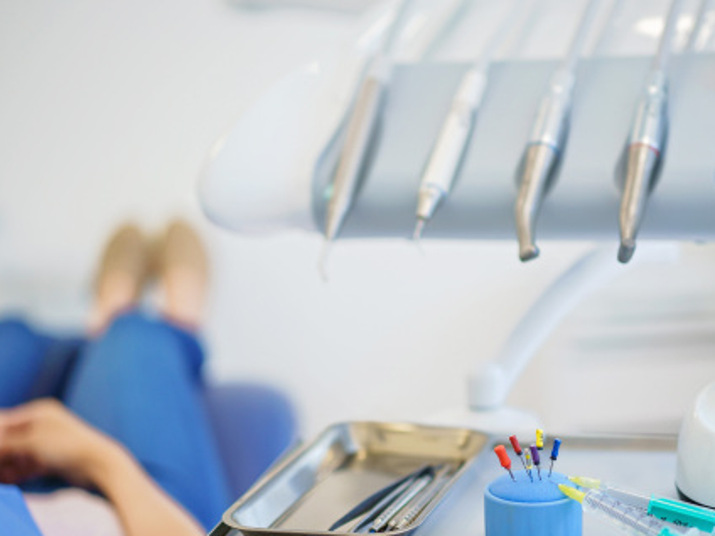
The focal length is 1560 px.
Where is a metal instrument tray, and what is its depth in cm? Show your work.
Pixel: (343, 486)
Opposite edges: (238, 530), (484, 435)
Size in the image = √((484 - 238)² + (530 - 435)²) = 264 px
Physical size ≈ 16.4 cm
Distance from the camera = focal length × physical size / size in the image = 1560 × 16.4 / 264 = 96.9 cm
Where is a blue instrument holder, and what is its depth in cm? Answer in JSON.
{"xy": [532, 519], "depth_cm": 83.4}
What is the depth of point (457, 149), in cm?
97.7
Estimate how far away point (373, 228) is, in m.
0.994
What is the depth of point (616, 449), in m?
1.011
